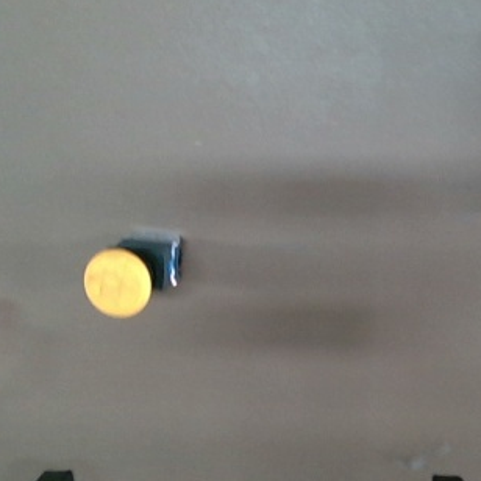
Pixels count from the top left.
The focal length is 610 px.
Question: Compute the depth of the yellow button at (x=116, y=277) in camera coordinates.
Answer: around 33.9 cm

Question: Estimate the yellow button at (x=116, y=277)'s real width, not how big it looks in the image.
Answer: around 3.8 cm

